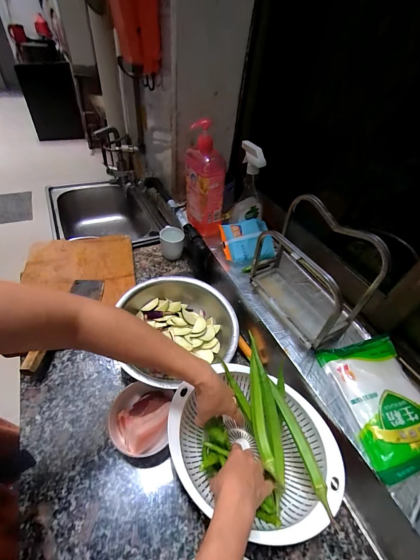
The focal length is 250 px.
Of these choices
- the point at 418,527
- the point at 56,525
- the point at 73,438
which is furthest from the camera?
the point at 73,438

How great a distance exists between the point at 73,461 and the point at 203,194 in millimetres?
612

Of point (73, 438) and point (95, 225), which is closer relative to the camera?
point (73, 438)

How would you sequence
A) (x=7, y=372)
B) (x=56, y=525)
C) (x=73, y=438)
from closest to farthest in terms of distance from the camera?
(x=56, y=525)
(x=73, y=438)
(x=7, y=372)

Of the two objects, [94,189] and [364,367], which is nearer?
[364,367]

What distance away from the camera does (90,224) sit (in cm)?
118.8

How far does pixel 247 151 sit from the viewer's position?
573 millimetres

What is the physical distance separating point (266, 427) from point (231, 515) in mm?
160

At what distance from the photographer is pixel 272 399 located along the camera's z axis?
0.450 metres

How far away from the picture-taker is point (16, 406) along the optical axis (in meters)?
1.091

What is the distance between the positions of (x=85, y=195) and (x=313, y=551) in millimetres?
1329

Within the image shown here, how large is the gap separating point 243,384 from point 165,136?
1189mm

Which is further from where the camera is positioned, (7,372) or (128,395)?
(7,372)

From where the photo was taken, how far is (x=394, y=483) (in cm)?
35.9

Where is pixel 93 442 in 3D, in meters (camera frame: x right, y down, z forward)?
(-0.215, 0.300, 0.468)

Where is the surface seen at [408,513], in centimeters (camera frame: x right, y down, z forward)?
(26.9, 31.6, 34.2)

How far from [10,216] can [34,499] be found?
7.274ft

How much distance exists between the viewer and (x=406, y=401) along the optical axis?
0.412 m

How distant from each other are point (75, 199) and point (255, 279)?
99.4 cm

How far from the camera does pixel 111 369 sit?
22.14 inches

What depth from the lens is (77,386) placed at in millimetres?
532

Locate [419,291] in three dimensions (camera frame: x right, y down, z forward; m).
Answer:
(0.356, 0.019, 0.431)

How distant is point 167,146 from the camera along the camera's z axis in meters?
1.009
